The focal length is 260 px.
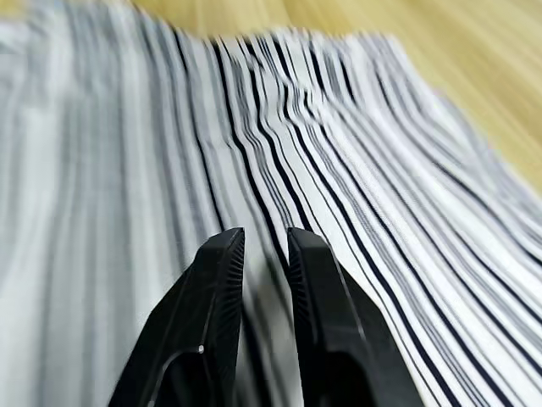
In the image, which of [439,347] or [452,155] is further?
[452,155]

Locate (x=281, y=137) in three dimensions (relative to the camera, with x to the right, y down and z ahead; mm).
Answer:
(7, -52, 166)

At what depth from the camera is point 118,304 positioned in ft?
0.351

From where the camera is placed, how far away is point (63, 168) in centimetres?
13.6

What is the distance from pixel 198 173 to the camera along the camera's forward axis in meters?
0.145

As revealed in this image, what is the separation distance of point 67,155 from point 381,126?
0.197m

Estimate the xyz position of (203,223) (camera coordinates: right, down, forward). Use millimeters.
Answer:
(-34, 3, 130)

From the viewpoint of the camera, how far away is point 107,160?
14.3cm

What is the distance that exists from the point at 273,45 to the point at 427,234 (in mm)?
183

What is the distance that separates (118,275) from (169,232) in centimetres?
2.8

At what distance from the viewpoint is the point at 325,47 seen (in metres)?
0.219

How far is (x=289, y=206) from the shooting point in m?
0.140

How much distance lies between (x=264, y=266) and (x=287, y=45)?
188mm

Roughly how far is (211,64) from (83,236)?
0.479 ft

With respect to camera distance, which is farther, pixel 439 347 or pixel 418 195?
pixel 418 195

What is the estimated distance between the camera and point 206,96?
17.5 centimetres

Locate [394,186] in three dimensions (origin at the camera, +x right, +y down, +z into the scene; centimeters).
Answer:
(7.6, -2.0, 15.8)

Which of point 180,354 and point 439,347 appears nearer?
point 180,354

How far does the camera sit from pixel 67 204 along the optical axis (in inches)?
4.98

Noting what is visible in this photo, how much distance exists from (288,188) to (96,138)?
0.375 ft

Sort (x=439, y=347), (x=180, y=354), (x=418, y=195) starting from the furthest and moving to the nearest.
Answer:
(x=418, y=195) > (x=439, y=347) > (x=180, y=354)

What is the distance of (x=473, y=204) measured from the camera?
0.155m

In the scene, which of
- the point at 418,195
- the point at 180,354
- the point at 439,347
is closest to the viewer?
the point at 180,354
